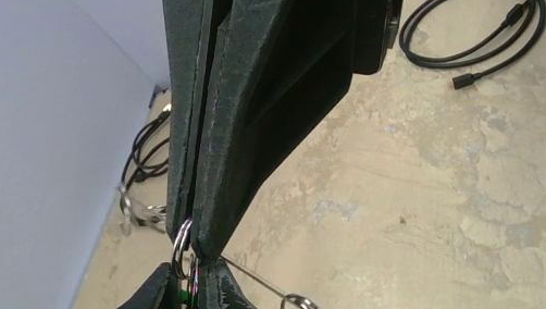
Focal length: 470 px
### Relative to point column 38, row 259, how far back does point column 122, row 85 sit? Report lengths in centimetres. Return JSON.
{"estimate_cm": 23.2}

### please estimate depth for point column 21, row 275
Report lengths in centimetres. Return JSON.
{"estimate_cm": 66.8}

### Which one's nearer, point column 392, row 208 or point column 89, row 205? Return JSON.
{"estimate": "point column 392, row 208"}

### what is distance of point column 345, row 78 to the camera
Report lengths in centimetres. Return JSON.
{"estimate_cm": 15.6}

